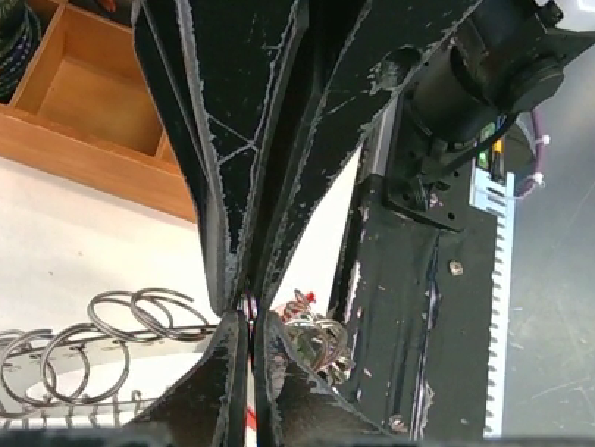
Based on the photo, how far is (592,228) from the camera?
50.9 cm

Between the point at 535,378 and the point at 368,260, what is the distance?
150mm

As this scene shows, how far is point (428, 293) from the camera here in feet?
1.364

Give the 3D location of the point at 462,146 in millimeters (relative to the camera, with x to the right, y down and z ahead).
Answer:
(128, -60, 460)

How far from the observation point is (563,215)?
502 millimetres

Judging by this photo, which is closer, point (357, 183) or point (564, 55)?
point (564, 55)

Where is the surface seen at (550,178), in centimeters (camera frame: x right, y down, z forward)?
(22.0, -3.9, 51.6)

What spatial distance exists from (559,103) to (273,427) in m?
0.565

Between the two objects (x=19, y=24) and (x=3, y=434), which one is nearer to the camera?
(x=3, y=434)

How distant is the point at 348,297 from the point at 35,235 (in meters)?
0.204

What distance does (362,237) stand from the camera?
1.366 ft

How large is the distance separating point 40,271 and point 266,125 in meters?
0.264

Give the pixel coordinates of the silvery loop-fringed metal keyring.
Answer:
[60, 365]

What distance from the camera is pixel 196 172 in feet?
0.472

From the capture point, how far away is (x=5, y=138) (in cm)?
32.3

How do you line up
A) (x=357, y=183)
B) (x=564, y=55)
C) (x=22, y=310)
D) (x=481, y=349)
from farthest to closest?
1. (x=357, y=183)
2. (x=481, y=349)
3. (x=564, y=55)
4. (x=22, y=310)

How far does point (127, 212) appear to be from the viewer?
35.9 centimetres

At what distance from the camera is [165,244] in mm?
359
